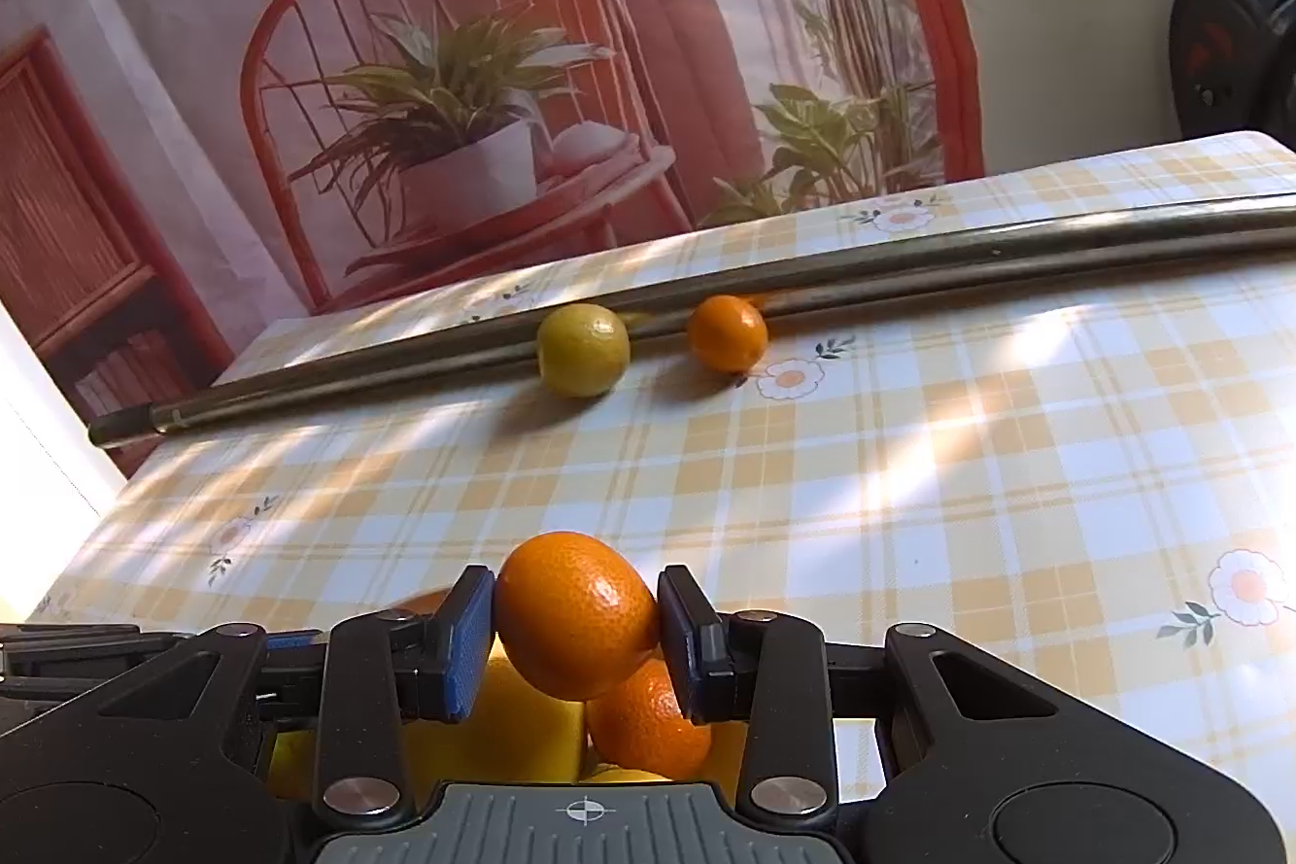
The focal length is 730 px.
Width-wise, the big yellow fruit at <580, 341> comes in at 5 centimetres.
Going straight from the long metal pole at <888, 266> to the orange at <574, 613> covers 27 centimetres.
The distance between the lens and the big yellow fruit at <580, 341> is 35 centimetres.
